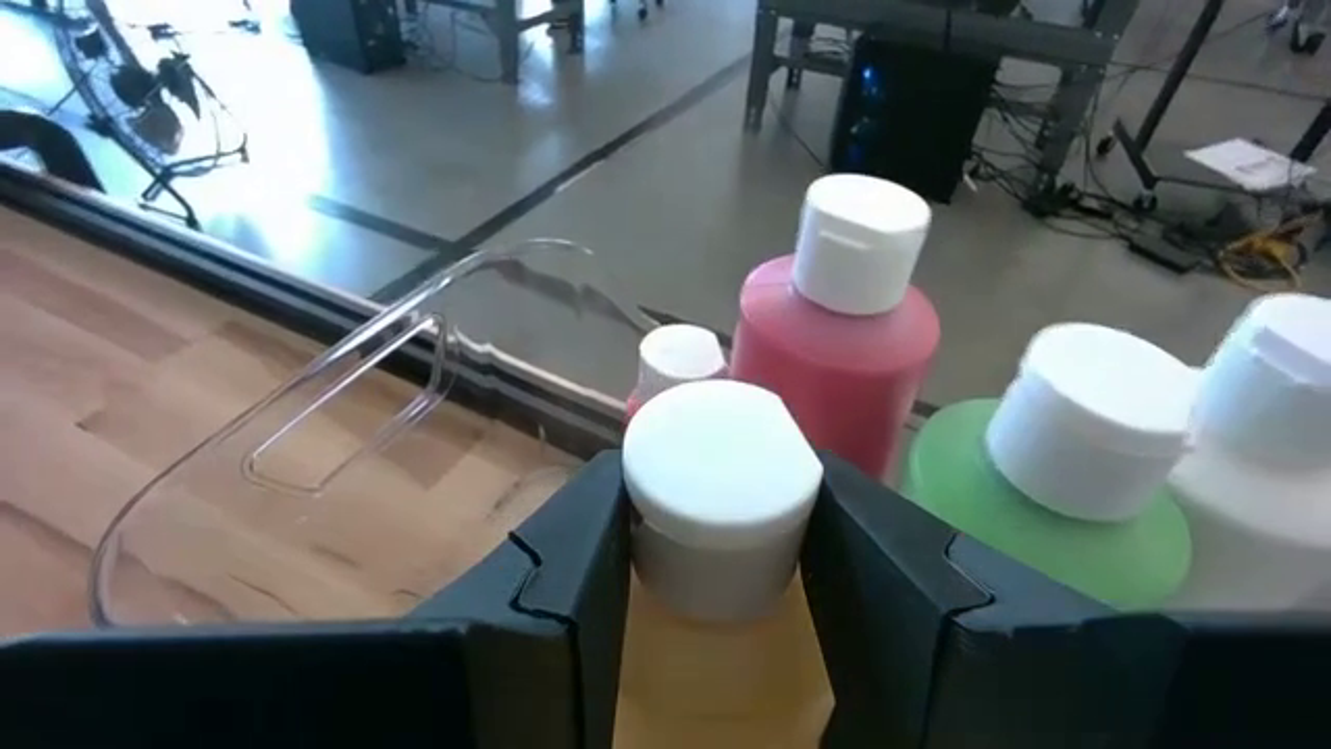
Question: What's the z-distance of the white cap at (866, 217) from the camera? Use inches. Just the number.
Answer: 5.6

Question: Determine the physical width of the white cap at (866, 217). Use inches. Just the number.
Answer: 1.0

